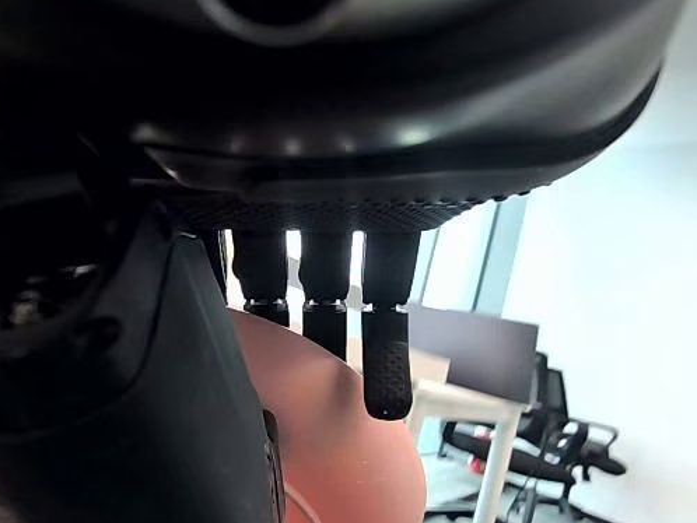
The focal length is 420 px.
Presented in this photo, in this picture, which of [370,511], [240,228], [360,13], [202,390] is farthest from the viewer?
[370,511]

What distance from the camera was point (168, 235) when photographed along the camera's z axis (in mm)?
62

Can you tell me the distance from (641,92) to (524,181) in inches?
0.78

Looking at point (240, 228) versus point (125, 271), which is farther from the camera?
point (240, 228)

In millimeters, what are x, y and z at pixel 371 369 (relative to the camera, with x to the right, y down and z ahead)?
(8, 36, 140)

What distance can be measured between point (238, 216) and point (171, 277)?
2.3 cm

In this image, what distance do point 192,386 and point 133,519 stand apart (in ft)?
0.067

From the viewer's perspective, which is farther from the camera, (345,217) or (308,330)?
(308,330)

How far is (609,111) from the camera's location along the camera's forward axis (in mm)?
64

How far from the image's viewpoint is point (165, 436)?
5.9cm

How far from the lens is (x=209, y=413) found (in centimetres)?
6.6

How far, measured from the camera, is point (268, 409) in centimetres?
12.2

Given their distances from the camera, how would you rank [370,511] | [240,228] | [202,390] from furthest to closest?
[370,511] → [240,228] → [202,390]

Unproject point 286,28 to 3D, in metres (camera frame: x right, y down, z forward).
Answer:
(-0.007, -0.025, 0.045)

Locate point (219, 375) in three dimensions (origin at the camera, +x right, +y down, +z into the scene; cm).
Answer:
(-2.2, 1.9, 7.0)

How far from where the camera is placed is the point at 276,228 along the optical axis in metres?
0.093

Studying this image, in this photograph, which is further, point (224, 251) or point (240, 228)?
point (224, 251)

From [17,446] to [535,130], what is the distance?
81 millimetres

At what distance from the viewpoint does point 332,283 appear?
143mm

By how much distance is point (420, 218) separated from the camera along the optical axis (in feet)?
0.322

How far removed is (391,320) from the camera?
14.3cm

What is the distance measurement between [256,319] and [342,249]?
35mm
